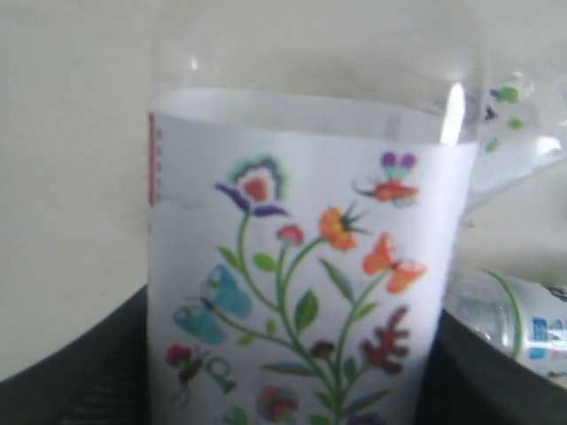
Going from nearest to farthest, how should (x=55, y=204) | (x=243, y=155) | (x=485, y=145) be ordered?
(x=243, y=155) → (x=485, y=145) → (x=55, y=204)

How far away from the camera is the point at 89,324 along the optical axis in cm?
26.1

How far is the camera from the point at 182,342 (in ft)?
0.245

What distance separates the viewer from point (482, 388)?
0.069 meters

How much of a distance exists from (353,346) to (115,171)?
203 millimetres

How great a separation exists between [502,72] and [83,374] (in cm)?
27.8

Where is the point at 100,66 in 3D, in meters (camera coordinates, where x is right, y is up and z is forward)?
(-0.094, 0.065, 0.228)

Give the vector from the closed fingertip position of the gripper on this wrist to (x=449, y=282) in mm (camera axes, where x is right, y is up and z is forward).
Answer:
(99, -22, 144)

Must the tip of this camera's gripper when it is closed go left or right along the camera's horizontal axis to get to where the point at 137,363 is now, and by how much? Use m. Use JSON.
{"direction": "left", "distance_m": 0.031}

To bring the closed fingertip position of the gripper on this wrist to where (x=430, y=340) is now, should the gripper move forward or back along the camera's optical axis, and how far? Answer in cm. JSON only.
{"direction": "back", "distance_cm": 3.5}

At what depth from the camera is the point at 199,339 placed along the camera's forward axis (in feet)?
0.239

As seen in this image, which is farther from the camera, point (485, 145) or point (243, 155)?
point (485, 145)

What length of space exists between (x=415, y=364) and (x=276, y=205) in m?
0.040

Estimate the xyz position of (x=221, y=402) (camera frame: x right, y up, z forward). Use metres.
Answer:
(-0.010, -0.036, 0.075)

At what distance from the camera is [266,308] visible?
0.229ft

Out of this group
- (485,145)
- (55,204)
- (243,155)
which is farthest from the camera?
(55,204)

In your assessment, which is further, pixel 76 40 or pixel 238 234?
pixel 76 40

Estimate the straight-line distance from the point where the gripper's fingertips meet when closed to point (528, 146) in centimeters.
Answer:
15.8

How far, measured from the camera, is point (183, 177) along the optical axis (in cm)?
6.9

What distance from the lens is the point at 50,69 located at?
0.736 feet

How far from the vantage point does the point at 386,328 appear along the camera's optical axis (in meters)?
0.072

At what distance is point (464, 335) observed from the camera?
88 millimetres

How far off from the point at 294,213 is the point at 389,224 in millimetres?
15

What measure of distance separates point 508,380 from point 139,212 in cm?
21.4

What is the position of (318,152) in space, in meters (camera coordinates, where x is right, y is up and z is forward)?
(0.005, 0.006, 0.065)

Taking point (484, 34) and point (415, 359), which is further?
point (484, 34)
